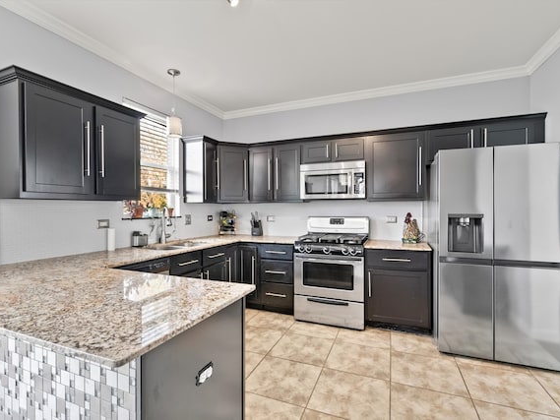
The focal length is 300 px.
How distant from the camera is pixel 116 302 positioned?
4.23 feet

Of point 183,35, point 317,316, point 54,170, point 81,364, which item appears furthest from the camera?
point 317,316

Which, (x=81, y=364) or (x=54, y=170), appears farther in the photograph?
(x=54, y=170)

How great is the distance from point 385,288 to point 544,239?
1.43 meters

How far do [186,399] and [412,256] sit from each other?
2699mm

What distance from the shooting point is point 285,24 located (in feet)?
8.15

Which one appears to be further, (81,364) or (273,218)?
(273,218)

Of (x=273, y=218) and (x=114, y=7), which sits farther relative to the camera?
(x=273, y=218)

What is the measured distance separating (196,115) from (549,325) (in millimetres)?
4397

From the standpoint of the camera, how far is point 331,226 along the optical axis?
4.04 meters

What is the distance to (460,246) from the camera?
108 inches

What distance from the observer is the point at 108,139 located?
2475 mm

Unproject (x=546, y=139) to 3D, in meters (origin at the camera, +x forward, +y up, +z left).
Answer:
(3.00, 0.71, -2.65)

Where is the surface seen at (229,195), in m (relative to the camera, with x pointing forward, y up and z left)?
(4.16, 0.21, 0.71)

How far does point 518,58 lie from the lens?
3.13 metres

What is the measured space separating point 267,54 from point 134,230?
2291mm

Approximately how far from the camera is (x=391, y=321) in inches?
128

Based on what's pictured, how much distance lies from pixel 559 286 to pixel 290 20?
10.1 feet

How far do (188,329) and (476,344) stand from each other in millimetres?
2700

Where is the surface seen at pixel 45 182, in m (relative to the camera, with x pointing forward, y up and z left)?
(2.05, 0.19, 1.65)

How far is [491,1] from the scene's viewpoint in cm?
225

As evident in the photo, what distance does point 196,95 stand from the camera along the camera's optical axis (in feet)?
13.1

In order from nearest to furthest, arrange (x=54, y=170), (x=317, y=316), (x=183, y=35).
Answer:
(x=54, y=170), (x=183, y=35), (x=317, y=316)
